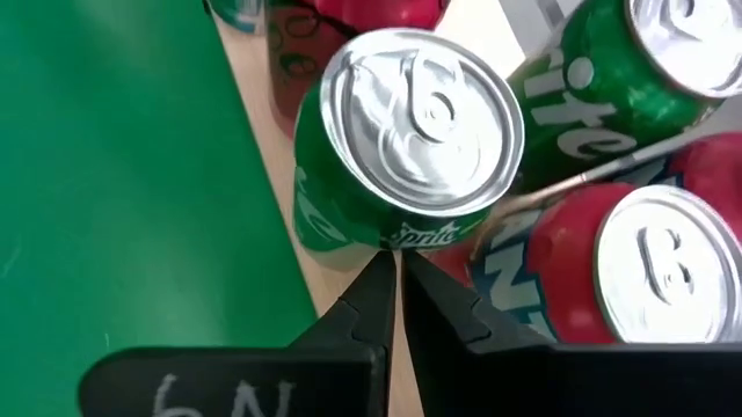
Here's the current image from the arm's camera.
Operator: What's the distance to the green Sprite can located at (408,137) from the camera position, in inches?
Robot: 3.8 in
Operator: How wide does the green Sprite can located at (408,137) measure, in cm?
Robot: 6.4 cm
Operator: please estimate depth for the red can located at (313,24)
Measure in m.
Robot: 0.119 m
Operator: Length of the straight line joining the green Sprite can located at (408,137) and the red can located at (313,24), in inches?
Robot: 2.1 in
